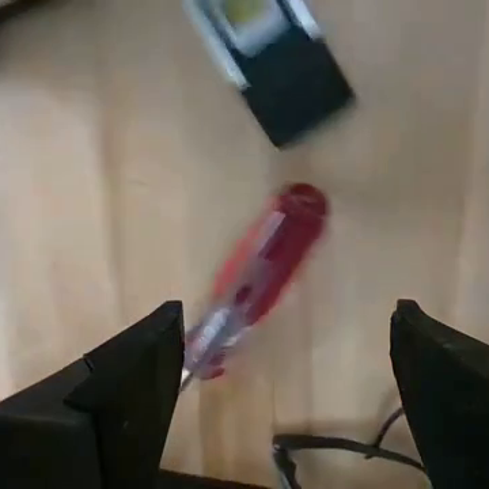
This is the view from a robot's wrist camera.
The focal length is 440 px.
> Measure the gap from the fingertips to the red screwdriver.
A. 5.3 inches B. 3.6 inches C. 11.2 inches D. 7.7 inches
B. 3.6 inches
